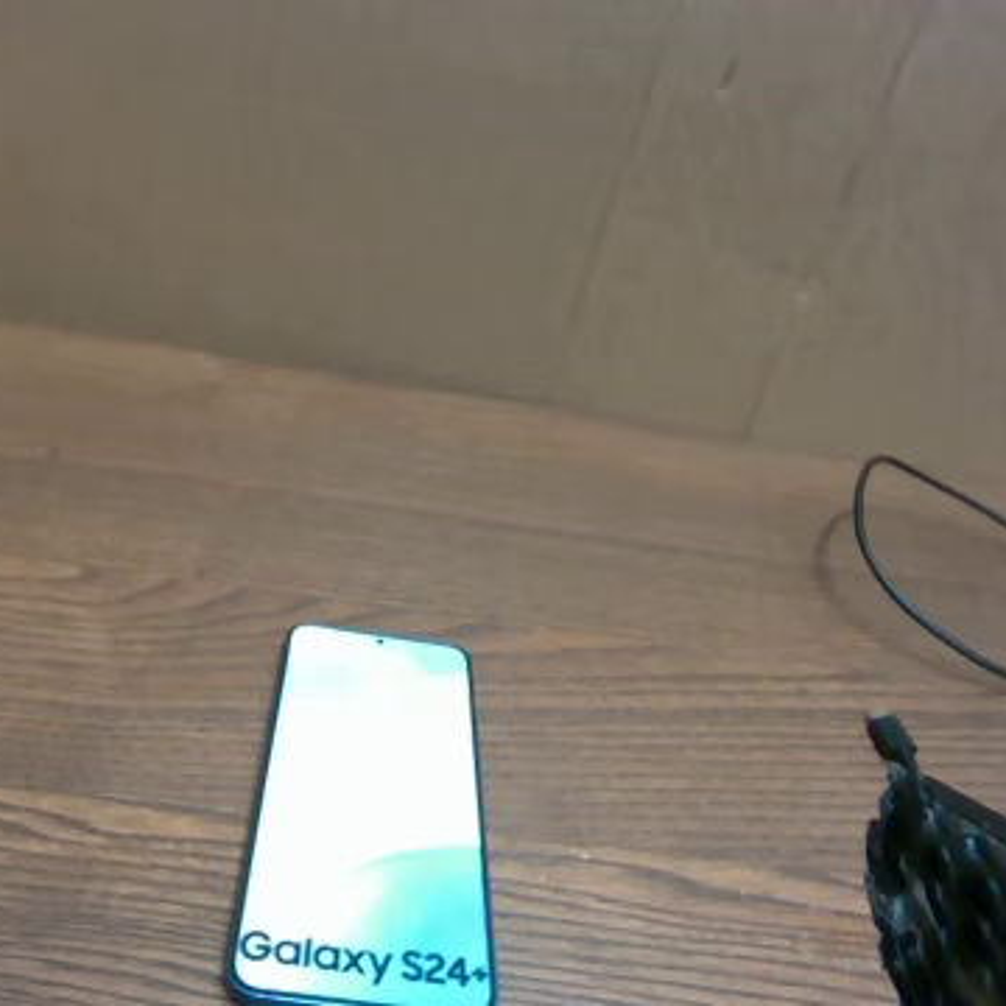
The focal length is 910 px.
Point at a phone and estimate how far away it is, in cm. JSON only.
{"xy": [367, 811], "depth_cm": 29.6}
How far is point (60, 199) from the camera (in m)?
0.572
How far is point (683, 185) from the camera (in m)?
0.565
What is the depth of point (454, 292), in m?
0.600
